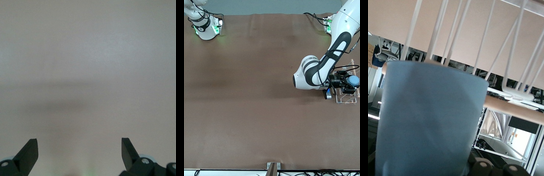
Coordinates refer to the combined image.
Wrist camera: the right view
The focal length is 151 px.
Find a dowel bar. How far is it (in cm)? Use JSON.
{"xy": [520, 111], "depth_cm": 17.5}
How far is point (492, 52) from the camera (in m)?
0.52
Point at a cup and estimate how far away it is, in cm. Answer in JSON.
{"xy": [427, 128], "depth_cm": 9.0}
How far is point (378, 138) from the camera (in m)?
0.10
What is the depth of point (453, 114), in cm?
9.2
